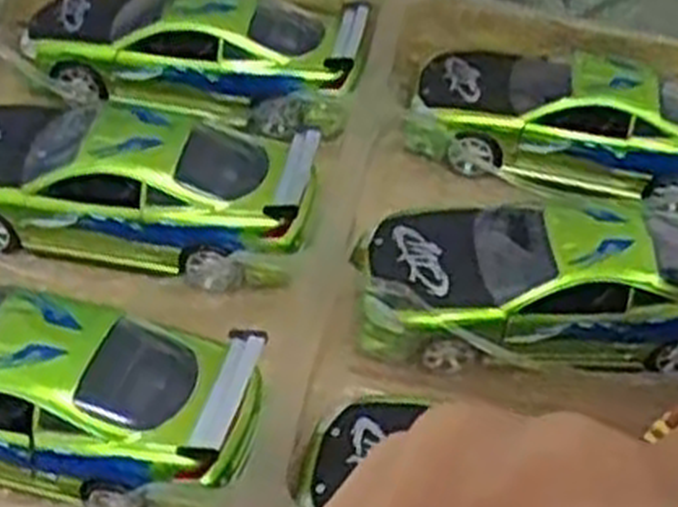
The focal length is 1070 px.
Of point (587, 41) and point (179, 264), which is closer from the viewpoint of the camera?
point (179, 264)

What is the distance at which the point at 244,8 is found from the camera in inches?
16.32

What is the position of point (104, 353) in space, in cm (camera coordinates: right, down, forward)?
(-6.4, 2.8, 29.6)

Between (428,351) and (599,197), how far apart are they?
0.350 feet

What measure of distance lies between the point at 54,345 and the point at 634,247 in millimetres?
176

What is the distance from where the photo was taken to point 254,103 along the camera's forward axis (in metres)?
0.403

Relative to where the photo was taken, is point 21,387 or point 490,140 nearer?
point 21,387

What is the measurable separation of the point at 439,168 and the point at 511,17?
6.9 cm

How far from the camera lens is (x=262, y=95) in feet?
1.318

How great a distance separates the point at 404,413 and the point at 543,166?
143mm

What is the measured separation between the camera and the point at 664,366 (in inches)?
13.58

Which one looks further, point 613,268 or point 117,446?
point 613,268

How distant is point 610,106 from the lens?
38.7cm

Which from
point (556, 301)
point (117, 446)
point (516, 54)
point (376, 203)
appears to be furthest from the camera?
point (516, 54)

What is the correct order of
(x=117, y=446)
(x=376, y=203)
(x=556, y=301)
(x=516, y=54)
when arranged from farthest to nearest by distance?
(x=516, y=54)
(x=376, y=203)
(x=556, y=301)
(x=117, y=446)

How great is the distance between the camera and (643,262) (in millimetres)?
332

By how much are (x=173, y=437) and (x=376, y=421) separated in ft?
0.181

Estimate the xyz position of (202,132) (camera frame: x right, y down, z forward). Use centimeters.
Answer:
(-4.6, -4.0, 36.3)

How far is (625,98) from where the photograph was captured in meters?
0.389

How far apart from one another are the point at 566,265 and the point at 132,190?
13.8cm

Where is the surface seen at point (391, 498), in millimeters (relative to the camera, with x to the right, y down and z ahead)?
(7, 35, 152)

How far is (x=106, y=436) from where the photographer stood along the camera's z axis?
10.95 inches

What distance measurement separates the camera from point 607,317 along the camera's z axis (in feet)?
1.073
